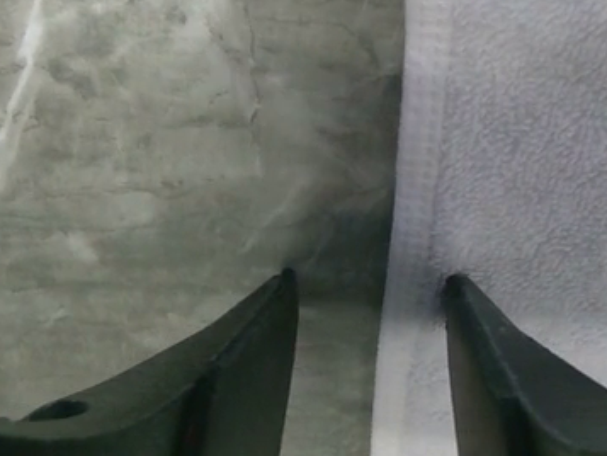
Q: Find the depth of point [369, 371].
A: 16.9 centimetres
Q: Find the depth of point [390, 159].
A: 13.0 centimetres
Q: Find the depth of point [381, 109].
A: 12.4 centimetres
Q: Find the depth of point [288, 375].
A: 13.6 centimetres
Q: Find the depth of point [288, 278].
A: 14.1 centimetres
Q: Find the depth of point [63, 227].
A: 15.0 centimetres
